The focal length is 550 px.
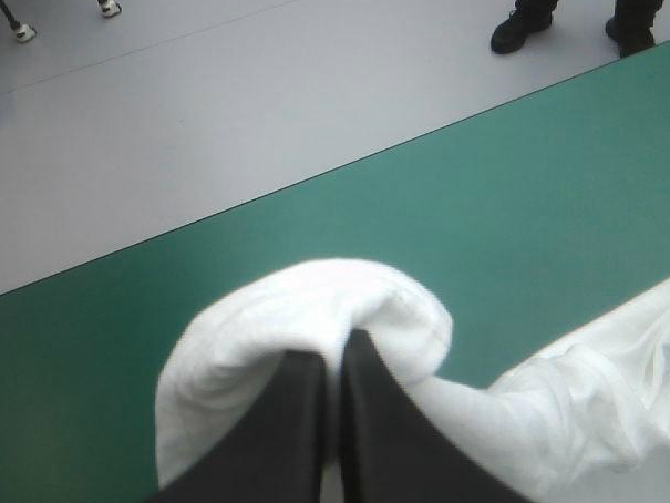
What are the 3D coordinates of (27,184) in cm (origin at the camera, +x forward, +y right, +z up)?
(186.3, -104.7, 22.9)

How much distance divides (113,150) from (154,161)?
17.8cm

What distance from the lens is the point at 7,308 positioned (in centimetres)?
56.7

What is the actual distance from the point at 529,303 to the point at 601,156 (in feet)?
0.698

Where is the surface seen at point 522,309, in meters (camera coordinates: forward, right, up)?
(0.513, 0.173, -0.053)

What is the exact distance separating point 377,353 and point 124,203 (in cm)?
180.3

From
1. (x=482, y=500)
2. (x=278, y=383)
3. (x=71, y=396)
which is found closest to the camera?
(x=482, y=500)

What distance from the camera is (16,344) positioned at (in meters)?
0.543

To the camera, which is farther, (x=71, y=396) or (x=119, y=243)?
(x=119, y=243)

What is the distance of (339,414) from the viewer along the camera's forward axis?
0.358 ft

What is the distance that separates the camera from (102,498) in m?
0.455

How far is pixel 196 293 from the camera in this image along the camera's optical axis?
21.97 inches

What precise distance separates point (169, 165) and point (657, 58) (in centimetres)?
149.9

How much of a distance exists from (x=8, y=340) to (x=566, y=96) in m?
0.676

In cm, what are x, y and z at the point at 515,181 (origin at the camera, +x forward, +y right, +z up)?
(60.2, 19.8, 7.8)

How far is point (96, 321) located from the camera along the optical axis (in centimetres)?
55.0

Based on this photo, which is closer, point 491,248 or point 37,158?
point 491,248

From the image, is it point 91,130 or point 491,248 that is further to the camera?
point 91,130

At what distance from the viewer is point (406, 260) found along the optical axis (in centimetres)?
55.5

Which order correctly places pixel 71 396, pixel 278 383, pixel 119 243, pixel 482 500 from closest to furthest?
pixel 482 500, pixel 278 383, pixel 71 396, pixel 119 243

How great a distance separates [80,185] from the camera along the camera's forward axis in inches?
72.09

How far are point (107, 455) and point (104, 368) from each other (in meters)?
0.082

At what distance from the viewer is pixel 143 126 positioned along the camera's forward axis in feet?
6.459
